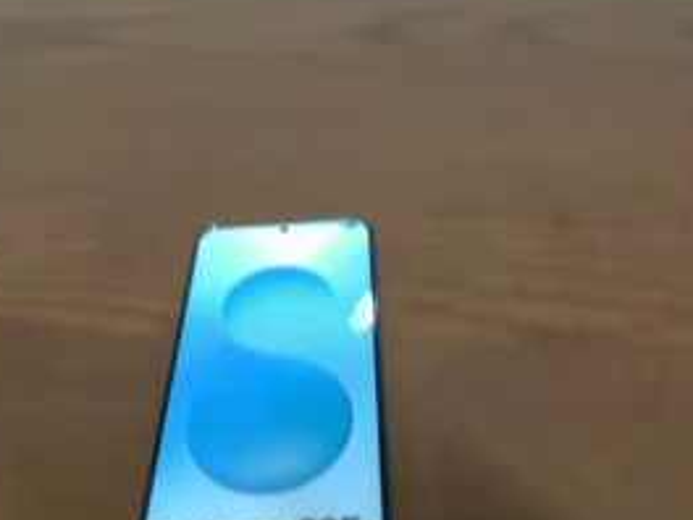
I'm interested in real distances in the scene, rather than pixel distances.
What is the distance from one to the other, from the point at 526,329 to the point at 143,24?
335 mm

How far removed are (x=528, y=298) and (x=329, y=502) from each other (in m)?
0.120

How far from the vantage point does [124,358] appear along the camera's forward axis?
325mm

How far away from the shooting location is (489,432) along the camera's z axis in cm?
29.2

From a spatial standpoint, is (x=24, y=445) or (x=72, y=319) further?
(x=72, y=319)

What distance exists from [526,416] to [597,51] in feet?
0.869

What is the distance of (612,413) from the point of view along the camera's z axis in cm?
29.4

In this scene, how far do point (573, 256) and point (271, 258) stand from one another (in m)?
0.124

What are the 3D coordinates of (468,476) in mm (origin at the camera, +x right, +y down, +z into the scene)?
(39, 69, 280)

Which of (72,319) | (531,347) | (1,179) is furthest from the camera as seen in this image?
(1,179)

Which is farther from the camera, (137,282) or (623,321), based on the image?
(137,282)

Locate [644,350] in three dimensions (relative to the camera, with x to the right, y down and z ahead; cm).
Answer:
(10.8, 3.3, 31.4)

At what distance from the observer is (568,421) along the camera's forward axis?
0.294 m

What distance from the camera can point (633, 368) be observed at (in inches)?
12.14

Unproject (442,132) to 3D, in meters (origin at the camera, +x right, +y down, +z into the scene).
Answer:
(0.048, -0.064, 0.426)

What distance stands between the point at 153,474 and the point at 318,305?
85mm

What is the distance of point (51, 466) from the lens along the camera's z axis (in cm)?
29.1

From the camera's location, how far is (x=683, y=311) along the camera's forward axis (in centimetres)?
32.8

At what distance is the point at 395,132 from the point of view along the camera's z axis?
16.84 inches

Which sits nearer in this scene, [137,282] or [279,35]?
[137,282]

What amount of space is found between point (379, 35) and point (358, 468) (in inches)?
12.13

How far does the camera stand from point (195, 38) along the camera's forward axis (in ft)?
1.692

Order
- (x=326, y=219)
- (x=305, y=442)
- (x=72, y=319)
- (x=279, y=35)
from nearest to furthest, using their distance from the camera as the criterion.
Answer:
(x=305, y=442), (x=72, y=319), (x=326, y=219), (x=279, y=35)
